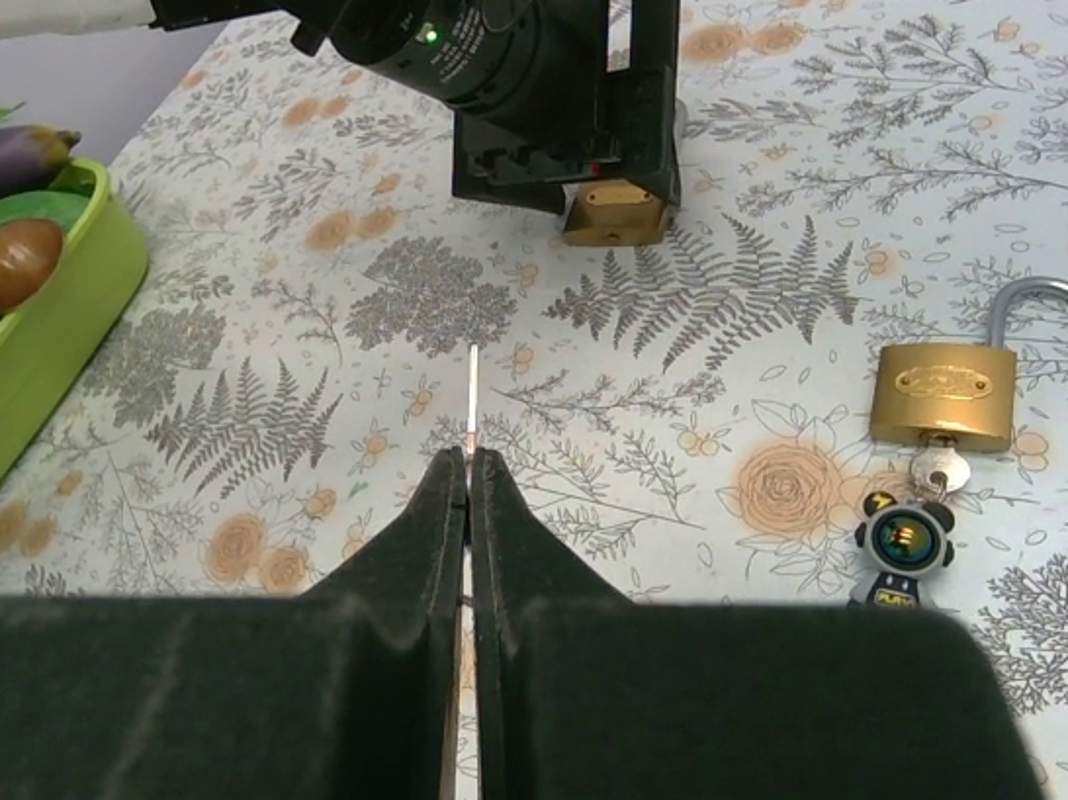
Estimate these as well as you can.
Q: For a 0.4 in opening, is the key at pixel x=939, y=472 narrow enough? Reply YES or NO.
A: NO.
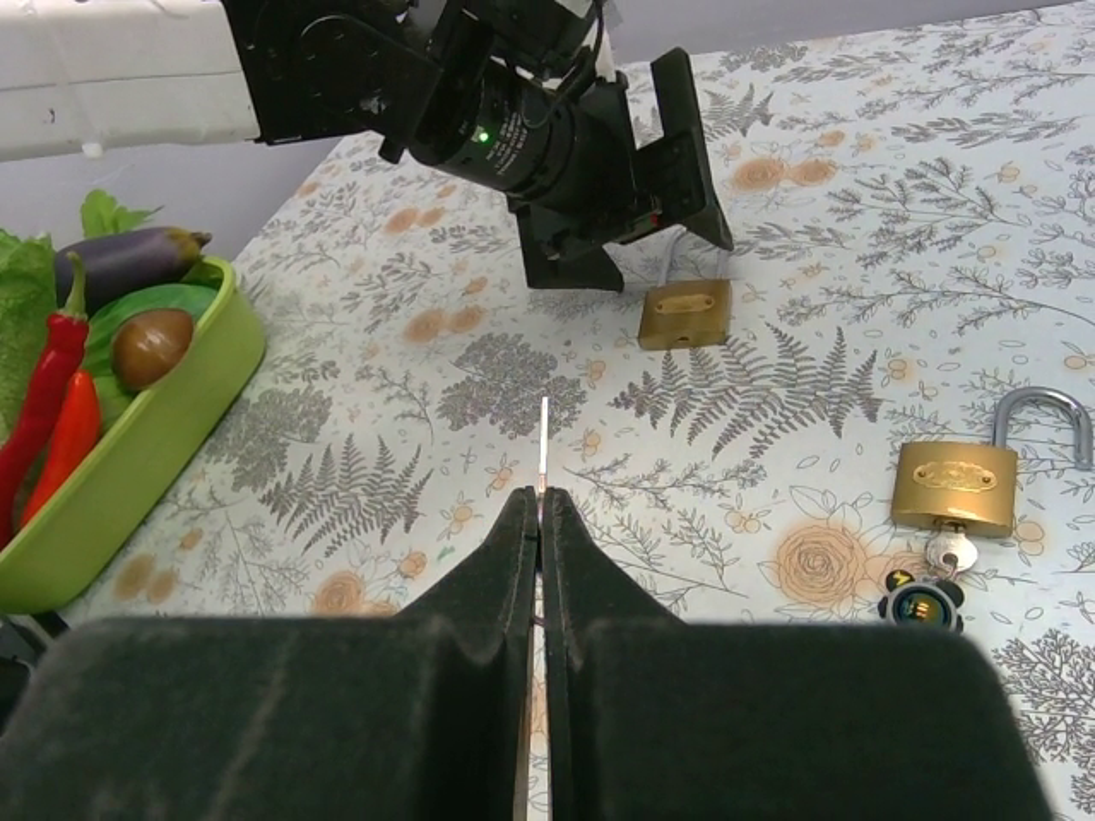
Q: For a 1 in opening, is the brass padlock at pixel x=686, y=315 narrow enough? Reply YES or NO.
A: NO.
